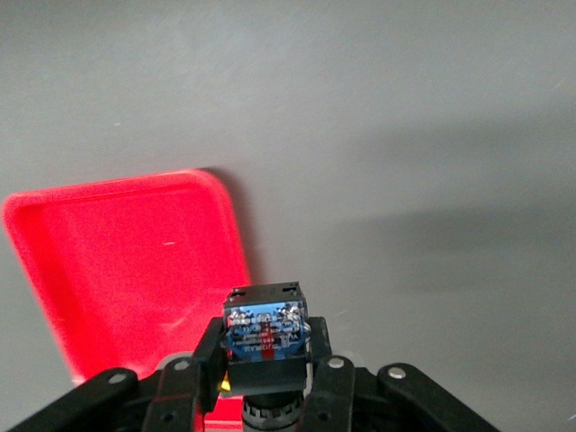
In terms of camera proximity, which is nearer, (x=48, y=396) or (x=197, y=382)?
(x=197, y=382)

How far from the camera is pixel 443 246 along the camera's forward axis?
336mm

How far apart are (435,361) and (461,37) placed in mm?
321

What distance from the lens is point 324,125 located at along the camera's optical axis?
0.316m

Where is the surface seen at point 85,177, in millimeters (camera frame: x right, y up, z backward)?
(-223, 46, -377)

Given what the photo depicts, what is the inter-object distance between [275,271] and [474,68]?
0.262m

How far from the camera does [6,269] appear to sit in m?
0.443

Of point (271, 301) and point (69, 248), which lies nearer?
point (271, 301)

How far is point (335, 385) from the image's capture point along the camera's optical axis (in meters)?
0.102

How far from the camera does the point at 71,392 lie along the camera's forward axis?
4.05 inches

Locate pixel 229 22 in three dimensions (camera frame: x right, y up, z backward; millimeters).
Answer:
(-54, 172, -300)

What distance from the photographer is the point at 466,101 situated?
290mm

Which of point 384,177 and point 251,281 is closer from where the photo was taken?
point 384,177

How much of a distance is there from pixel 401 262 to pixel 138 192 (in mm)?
283

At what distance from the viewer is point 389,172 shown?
0.321m

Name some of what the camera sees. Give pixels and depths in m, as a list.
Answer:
- relay [265,326]: 0.138 m

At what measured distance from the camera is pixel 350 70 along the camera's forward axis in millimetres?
297

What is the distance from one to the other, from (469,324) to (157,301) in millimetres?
350
